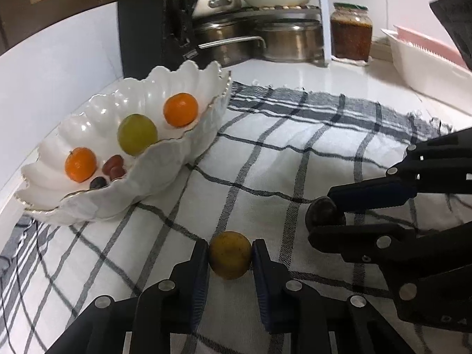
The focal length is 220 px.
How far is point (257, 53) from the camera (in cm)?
44.3
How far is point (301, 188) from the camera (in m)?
0.17
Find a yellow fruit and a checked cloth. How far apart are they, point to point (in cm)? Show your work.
Yellow fruit: at (230, 259), depth: about 10.8 cm
Checked cloth: at (302, 148), depth: about 19.8 cm
Offset in the image plane: about 10.4 cm
Depth offset = 19.8 - 10.8 = 9.0 cm
Distance = sqrt(offset in the image plane^2 + depth offset^2) = sqrt(10.4^2 + 9.0^2) = 13.8 cm
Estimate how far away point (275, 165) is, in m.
0.19
